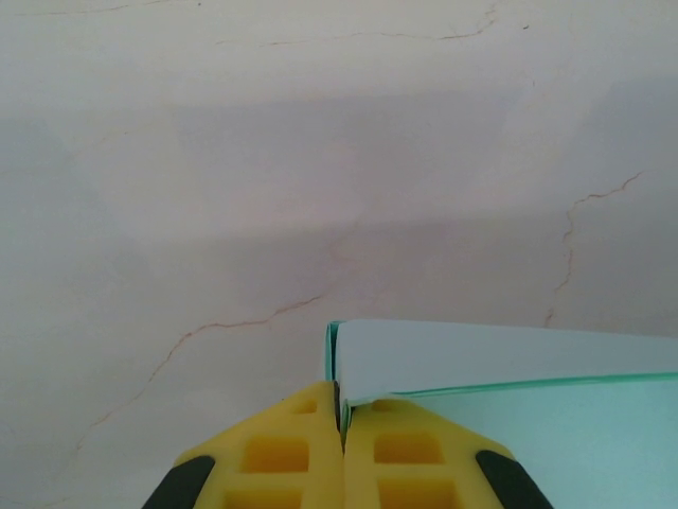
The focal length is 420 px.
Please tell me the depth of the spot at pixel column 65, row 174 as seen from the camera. Approximately 0.242 m.
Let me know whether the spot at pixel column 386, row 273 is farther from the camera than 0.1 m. Yes.
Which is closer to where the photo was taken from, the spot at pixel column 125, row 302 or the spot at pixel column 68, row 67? The spot at pixel column 125, row 302.
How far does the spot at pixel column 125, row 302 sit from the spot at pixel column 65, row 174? Approximately 0.095 m.
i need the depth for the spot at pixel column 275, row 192 Approximately 0.248 m.
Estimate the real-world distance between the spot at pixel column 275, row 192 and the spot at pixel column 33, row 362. Approximately 0.147 m.
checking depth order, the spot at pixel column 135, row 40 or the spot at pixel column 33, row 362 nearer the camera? The spot at pixel column 33, row 362.
